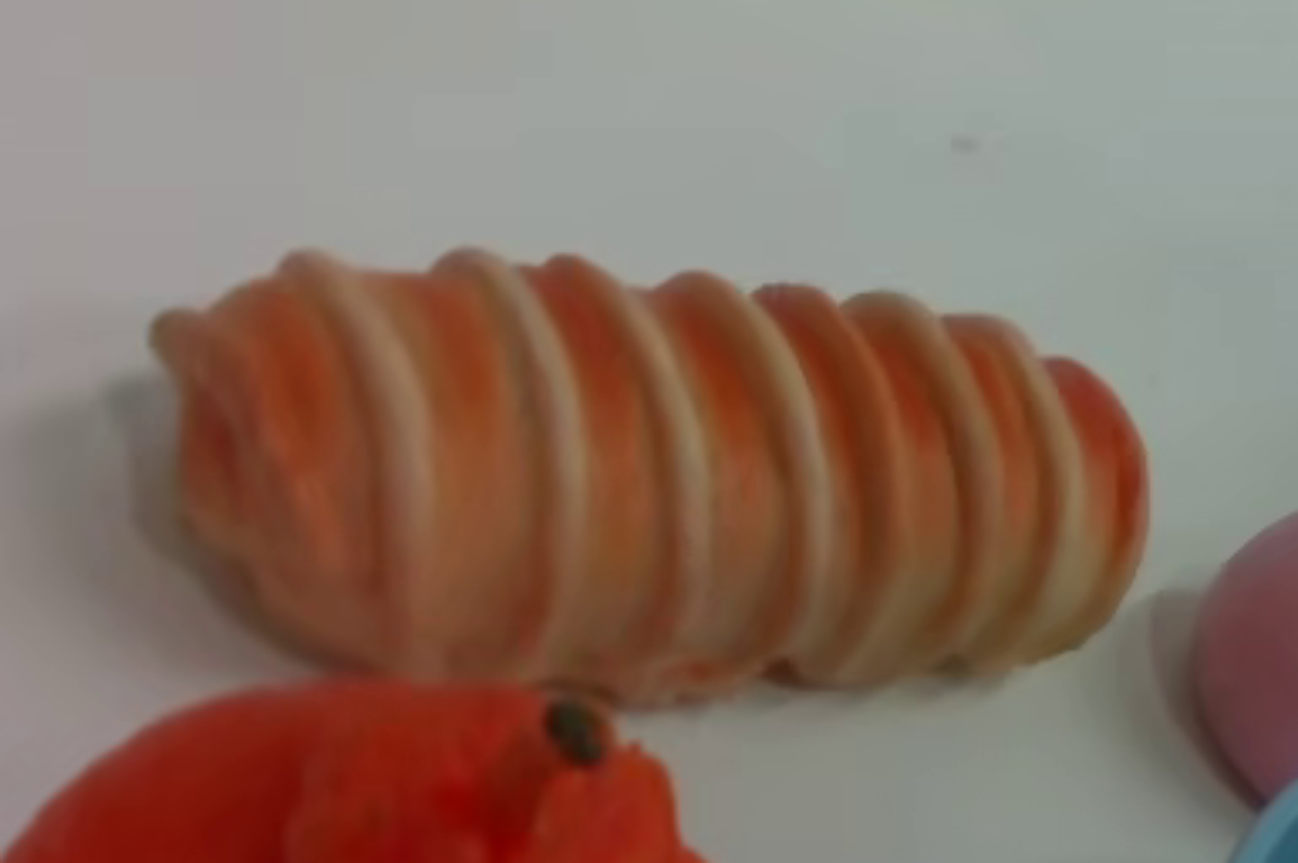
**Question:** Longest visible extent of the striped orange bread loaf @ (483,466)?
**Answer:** 5.4 inches

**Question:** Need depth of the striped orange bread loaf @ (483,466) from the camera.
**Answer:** 10.0 inches

